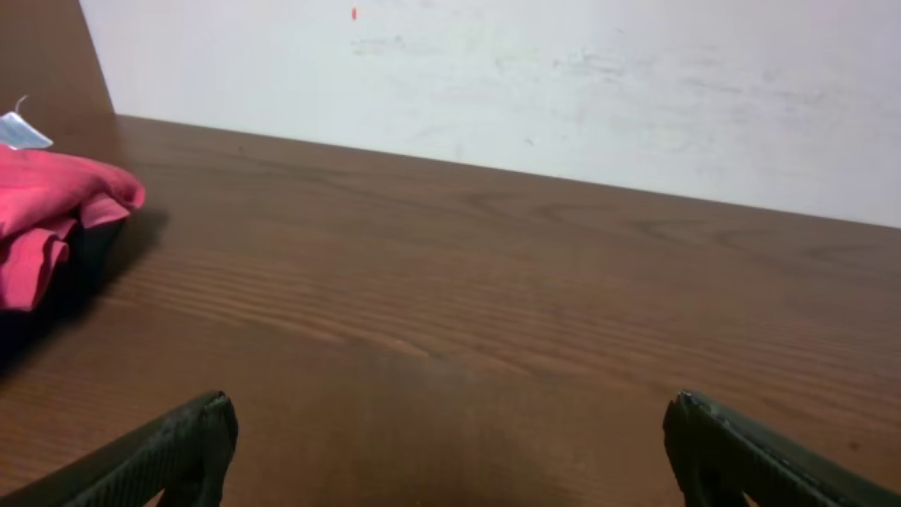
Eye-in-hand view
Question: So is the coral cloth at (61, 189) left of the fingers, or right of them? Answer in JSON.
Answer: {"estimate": "left"}

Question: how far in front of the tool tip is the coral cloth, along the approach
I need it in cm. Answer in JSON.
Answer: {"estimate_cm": 22.8}

